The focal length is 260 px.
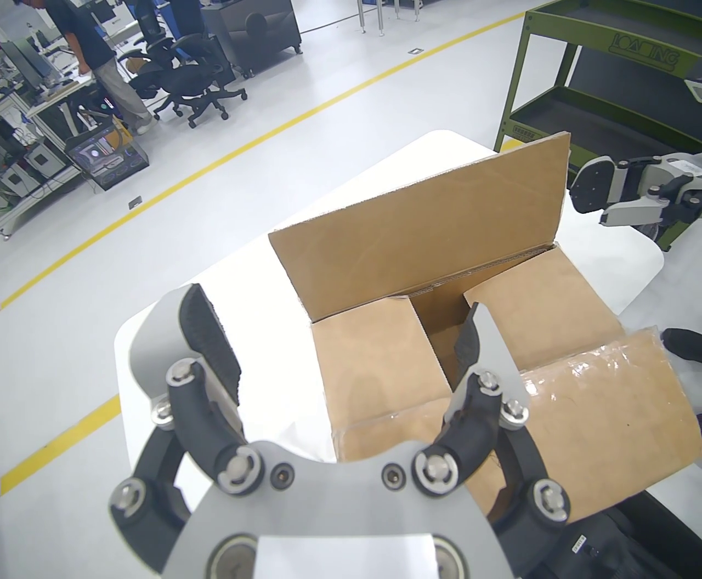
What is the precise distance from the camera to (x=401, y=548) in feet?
0.153

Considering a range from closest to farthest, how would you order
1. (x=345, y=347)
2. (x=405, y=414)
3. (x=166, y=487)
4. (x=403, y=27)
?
(x=166, y=487), (x=405, y=414), (x=345, y=347), (x=403, y=27)

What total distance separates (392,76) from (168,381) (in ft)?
10.379

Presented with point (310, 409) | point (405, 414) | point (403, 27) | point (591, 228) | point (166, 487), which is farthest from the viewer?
point (403, 27)

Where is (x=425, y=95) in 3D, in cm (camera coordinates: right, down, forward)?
(70.0, -164.9, 211.9)

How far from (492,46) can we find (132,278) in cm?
376.5

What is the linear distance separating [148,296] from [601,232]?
78.42 inches

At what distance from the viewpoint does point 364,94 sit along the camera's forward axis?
2.311 metres

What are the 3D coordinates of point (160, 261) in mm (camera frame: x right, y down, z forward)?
(-1195, -210, 1696)

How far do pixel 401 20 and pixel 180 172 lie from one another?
11.253ft

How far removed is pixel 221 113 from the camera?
2.655 meters

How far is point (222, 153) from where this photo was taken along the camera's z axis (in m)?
2.262

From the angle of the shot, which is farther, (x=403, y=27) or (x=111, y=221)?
(x=403, y=27)

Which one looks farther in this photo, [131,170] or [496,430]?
[131,170]

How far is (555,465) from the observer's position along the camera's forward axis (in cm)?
20.0

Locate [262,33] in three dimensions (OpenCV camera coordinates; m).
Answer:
(-0.899, -2.945, 2.787)

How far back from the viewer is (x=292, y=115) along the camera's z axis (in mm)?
2362

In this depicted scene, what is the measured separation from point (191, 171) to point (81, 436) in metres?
2.025

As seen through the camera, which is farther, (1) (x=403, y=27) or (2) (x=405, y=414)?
(1) (x=403, y=27)

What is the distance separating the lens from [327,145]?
6.612 ft

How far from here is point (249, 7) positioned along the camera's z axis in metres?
2.596

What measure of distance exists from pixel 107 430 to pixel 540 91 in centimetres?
344.2

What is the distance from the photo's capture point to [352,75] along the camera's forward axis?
2.555 meters
